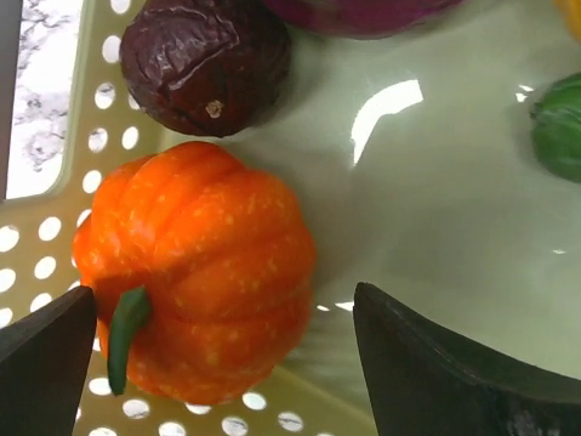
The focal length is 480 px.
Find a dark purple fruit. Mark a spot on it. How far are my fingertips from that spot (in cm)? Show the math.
Where the fingertips would meet: pixel (226, 295), depth ≈ 14.9 cm
Dark purple fruit: pixel (206, 52), depth ≈ 12.8 cm
Forward = object depth - fingertip depth = 12.8 - 14.9 = -2.1 cm
Right of the fingertips ≈ -0.4 cm
Down from the fingertips ≈ -6.8 cm
Straight-line distance = sqrt(forward^2 + right^2 + down^2) = sqrt((-2.1)^2 + (-0.4)^2 + (-6.8)^2) = 7.1 cm
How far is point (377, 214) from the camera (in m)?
0.160
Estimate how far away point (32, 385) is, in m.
0.101
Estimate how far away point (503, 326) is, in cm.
15.0
